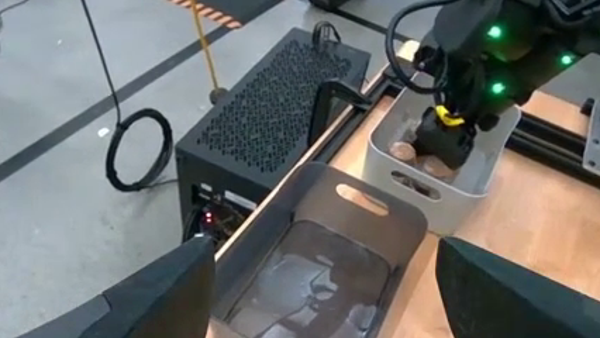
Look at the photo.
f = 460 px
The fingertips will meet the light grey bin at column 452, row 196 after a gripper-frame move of 164 millimetres to the right, 116 millimetres down and 341 millimetres forward.
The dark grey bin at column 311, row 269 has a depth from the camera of 471 millimetres.
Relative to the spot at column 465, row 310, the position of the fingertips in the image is higher.
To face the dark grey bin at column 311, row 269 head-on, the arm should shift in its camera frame down.
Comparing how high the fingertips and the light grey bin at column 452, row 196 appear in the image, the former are lower.
